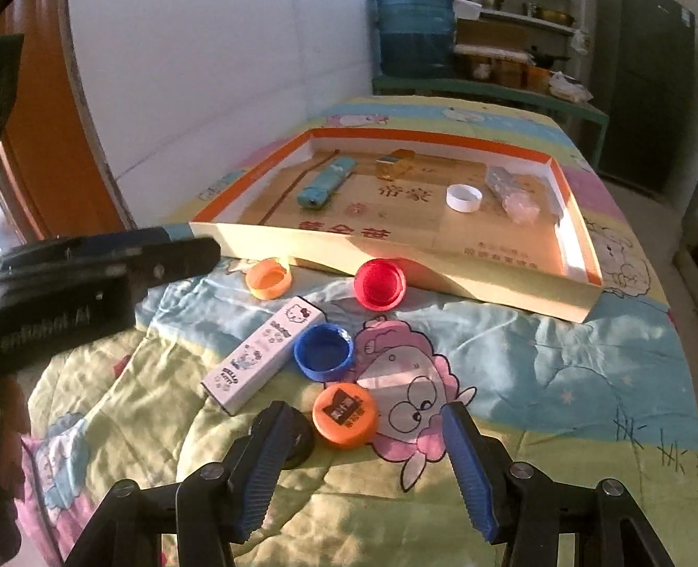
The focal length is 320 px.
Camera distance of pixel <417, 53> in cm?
86.4 cm.
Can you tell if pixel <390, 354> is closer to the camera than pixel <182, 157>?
Yes.
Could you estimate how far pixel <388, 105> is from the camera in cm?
60.1 cm.
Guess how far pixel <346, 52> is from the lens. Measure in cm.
70.1 cm.
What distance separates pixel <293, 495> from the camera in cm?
11.7 cm.
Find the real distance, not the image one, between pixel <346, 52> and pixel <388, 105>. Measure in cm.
28.2 cm.
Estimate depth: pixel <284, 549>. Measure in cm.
9.9 cm.
